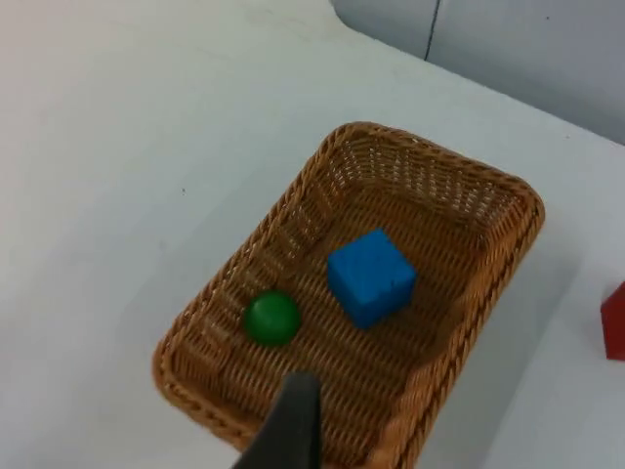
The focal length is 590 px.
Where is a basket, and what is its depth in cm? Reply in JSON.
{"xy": [440, 161], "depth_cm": 50.9}
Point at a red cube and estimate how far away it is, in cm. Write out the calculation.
Pixel: (615, 320)
Edges: (612, 293), (612, 359)
Span in the image = 359 − 293 = 66 px
Actual span ≈ 5.2 cm
Depth = focal length × actual span / span in the image = 590 × 5.2 / 66 = 46.5 cm
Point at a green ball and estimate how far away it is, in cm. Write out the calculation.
Pixel: (270, 319)
Edges: (249, 304), (295, 334)
Span in the image = √((295 − 249)² + (334 − 304)²) = 55 px
Actual span ≈ 4.3 cm
Depth = focal length × actual span / span in the image = 590 × 4.3 / 55 = 46.1 cm
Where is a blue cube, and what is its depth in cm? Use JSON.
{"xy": [370, 277], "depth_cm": 44.5}
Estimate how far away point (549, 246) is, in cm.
53.6
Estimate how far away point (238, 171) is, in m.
0.576
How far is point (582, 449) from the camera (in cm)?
44.7
